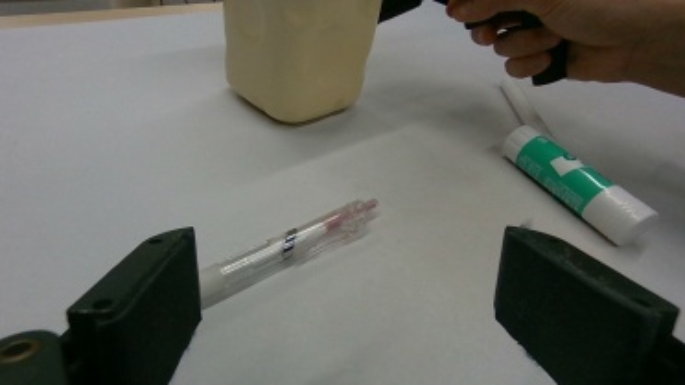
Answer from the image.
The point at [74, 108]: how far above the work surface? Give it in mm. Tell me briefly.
Measured up from the work surface, the point at [74, 108] is at 0 mm.

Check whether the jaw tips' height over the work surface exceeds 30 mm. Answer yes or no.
Yes.

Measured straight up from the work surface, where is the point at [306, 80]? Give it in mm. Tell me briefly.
Measured up from the work surface, the point at [306, 80] is at 37 mm.

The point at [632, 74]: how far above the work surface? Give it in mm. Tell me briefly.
Relative to the work surface, the height of the point at [632, 74] is 68 mm.

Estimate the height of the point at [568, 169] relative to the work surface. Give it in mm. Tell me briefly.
The point at [568, 169] is 23 mm above the work surface.

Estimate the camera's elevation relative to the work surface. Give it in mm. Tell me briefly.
The camera is 143 mm above the work surface.

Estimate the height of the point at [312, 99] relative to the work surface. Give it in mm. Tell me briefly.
The point at [312, 99] is 23 mm above the work surface.

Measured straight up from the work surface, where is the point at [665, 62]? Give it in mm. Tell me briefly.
Relative to the work surface, the height of the point at [665, 62] is 81 mm.

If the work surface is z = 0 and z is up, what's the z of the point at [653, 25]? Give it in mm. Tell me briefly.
The point at [653, 25] is 98 mm above the work surface.

